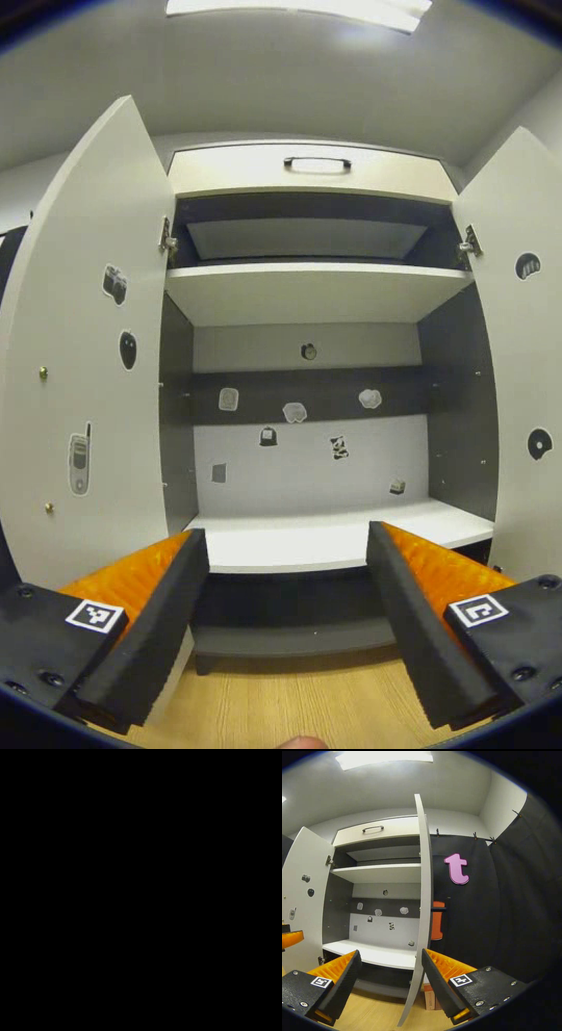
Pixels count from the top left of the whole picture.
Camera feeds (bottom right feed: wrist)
Q1. Less than 45 centimetres between the lens and the point at x=411, y=849? Reply YES or NO.
A1. NO

Q2. Compare the depth of the point at x=474, y=921 and the point at x=453, y=816; which is closer to the camera?
A2. The closer one is the point at x=474, y=921.

Q3. Figure out whether the point at x=445, y=813 or the point at x=333, y=840 is nearer the camera.
A3. The point at x=333, y=840, by the look of it.

Q4. camera distance: the point at x=488, y=841 less than the point at x=324, y=896? Reply YES or NO.
A4. NO

